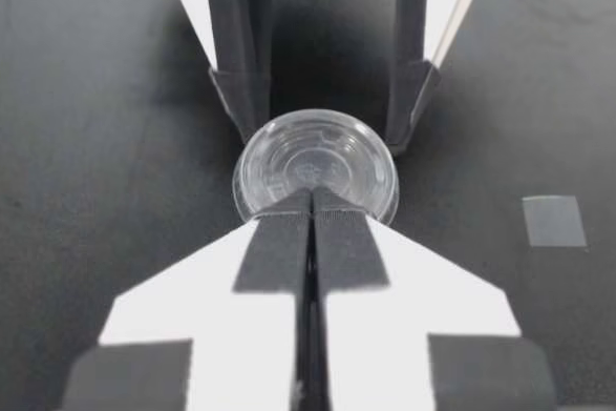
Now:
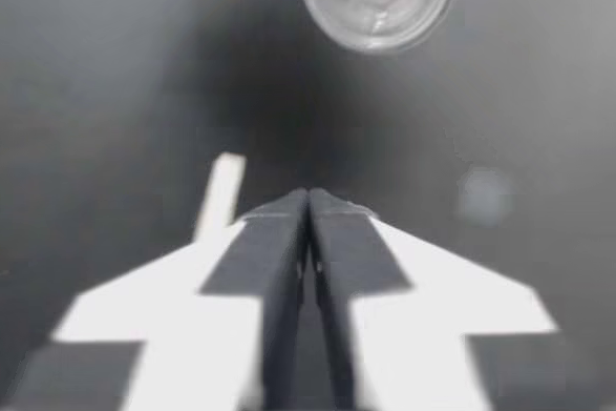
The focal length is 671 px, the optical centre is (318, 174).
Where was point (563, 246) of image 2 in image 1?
out of view
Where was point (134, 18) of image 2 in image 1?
[95, 77]
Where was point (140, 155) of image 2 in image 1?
[128, 254]
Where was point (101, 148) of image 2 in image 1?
[80, 258]
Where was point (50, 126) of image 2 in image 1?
[16, 244]
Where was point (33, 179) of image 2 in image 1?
[3, 319]
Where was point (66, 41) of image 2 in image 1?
[19, 129]
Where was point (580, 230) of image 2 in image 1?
out of view
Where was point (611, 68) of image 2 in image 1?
out of view
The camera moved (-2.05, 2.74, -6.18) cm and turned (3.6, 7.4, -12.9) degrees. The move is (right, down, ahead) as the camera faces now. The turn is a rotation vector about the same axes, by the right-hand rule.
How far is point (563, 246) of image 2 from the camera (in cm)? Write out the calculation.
In image 1: out of view, so can't triangulate
Estimated depth ≈ 27.6 cm
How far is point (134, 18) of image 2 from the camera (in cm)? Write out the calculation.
In image 1: (95, 77)
Lens distortion: small
Corrected for the turn = (95, 77) rotated by (-3.6, -7.4, 12.9) degrees = (22, 56)
Shift in x = 22 - 134 = -112 px
Pixels from centre = 22 - 318 = -296 px
Depth = (focal length * move right - pixels from centre * move ahead) / shift = (671 * (-2.05) - (-296) * (-6.18)) / (-112) = (-1375.55 - 1829.28) / (-112) = -3204.83 / (-112) = 28.6 cm
